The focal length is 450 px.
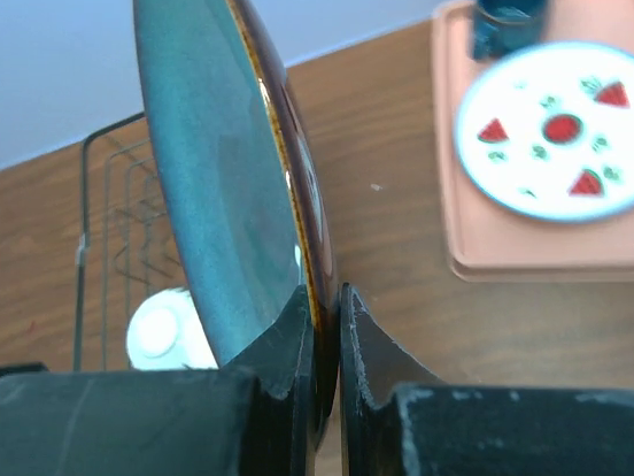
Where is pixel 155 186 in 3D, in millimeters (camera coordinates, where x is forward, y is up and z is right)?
(651, 73, -229)

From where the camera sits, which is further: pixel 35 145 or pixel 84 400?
pixel 35 145

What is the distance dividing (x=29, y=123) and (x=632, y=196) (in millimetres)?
804

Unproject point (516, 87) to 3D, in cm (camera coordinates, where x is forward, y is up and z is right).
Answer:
(48.7, 16.5, 21.9)

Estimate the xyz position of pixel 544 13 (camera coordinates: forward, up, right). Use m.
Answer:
(0.456, 0.233, 0.236)

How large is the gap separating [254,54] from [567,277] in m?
0.42

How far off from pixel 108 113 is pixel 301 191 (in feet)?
2.27

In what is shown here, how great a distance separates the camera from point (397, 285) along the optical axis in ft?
1.60

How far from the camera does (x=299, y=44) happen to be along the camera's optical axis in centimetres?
61.4

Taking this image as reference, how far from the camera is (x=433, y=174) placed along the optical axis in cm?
51.7

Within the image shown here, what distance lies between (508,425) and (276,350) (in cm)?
6.3

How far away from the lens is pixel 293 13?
568mm

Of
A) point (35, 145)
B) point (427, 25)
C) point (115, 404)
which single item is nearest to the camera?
point (115, 404)

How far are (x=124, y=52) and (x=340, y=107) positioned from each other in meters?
0.29

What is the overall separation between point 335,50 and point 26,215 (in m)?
0.55

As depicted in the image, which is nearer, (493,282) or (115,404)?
(115,404)

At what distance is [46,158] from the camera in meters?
0.76

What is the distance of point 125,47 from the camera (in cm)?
59.0

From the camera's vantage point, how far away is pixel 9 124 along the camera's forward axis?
2.288ft

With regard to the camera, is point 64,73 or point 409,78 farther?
point 64,73

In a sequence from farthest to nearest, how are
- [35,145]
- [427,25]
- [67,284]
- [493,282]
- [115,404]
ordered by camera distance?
1. [35,145]
2. [67,284]
3. [427,25]
4. [493,282]
5. [115,404]

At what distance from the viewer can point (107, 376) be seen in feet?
0.12

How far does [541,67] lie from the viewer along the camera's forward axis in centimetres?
48.3
